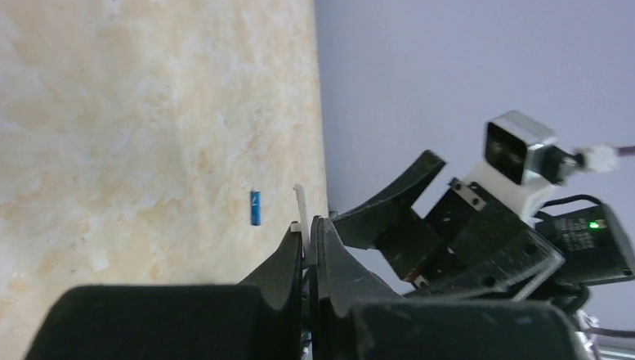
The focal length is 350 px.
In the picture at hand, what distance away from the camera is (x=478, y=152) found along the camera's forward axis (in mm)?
729

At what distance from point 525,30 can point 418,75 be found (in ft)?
0.653

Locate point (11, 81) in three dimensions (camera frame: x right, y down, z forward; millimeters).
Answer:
(-158, -51, 177)

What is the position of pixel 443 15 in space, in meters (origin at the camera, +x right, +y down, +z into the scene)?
(0.238, -0.311, 0.667)

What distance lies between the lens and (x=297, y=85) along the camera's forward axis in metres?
0.589

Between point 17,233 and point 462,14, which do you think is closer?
point 17,233

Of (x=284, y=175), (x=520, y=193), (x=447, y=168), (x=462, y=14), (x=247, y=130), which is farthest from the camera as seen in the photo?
(x=447, y=168)

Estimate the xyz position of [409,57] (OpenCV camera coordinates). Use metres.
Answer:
(0.184, -0.244, 0.706)

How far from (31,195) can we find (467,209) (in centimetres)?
28.5

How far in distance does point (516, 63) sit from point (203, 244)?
2.104ft

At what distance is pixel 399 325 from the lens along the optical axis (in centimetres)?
3.2

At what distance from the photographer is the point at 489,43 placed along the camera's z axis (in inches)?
26.01

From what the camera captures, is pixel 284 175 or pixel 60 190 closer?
pixel 60 190

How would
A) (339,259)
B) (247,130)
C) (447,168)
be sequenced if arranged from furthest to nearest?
(447,168) > (247,130) > (339,259)

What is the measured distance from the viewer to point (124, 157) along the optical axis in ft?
0.815

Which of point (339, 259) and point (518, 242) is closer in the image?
point (339, 259)

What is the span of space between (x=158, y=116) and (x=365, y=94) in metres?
0.542

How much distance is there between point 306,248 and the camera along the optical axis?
0.111 m

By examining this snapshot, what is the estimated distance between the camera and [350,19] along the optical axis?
71.2cm

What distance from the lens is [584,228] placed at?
10.56 inches

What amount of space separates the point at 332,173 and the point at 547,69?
0.469 m

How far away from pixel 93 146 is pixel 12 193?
0.055 meters

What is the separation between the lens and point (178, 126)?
0.996 feet
